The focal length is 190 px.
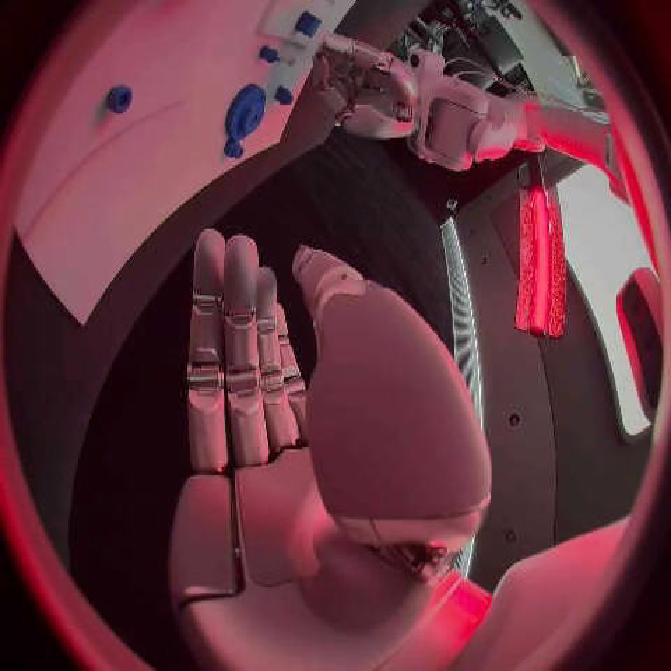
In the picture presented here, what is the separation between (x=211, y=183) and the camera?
20.7 centimetres

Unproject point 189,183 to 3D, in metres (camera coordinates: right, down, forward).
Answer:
(-0.166, -0.143, 0.157)

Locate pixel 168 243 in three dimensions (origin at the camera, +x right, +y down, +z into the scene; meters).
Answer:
(-0.219, -0.099, 0.187)

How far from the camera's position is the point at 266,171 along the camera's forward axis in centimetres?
35.7

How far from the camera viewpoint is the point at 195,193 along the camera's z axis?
0.18 metres

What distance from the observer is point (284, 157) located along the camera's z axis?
394 millimetres

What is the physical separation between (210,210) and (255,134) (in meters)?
0.12

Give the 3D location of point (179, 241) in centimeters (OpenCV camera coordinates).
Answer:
(-22.2, -11.1, 21.1)

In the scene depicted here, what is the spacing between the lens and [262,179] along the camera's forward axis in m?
0.37

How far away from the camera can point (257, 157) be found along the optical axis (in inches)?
10.95

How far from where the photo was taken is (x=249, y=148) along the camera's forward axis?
0.749ft

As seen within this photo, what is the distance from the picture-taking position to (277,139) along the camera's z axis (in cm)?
28.6

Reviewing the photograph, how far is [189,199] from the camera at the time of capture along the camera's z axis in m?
0.18
